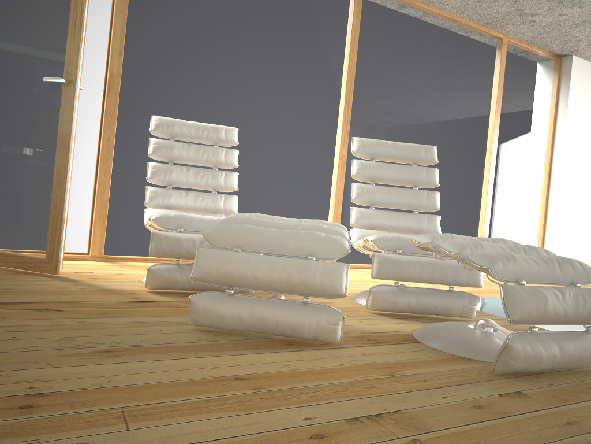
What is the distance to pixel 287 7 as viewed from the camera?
3998mm

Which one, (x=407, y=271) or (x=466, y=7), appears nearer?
(x=407, y=271)

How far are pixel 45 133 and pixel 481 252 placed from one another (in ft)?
7.28

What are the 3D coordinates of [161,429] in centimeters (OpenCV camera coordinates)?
(-28, 46, 106)

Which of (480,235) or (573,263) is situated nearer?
(573,263)

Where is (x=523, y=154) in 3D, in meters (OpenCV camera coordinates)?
(2.47, -0.57, 5.54)

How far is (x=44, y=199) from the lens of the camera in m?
2.67

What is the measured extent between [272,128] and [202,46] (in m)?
0.79

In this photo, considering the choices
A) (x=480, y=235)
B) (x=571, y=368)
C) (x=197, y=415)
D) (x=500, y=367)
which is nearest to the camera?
(x=197, y=415)

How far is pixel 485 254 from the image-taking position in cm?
180

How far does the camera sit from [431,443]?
112 cm

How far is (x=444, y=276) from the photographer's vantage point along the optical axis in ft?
8.12

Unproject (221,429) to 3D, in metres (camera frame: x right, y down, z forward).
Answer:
(-0.16, 0.47, 1.09)

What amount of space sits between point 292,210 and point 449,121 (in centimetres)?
194

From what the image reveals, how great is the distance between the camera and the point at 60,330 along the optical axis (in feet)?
5.56

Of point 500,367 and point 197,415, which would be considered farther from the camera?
point 500,367

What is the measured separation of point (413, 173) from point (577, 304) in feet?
5.17

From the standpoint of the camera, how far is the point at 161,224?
2.53 m

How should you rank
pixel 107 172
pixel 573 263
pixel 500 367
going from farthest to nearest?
pixel 107 172 → pixel 573 263 → pixel 500 367

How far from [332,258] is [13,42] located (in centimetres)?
214

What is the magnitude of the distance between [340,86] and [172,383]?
11.1 feet

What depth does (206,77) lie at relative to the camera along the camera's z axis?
3.69 meters

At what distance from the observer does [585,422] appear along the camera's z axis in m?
1.34
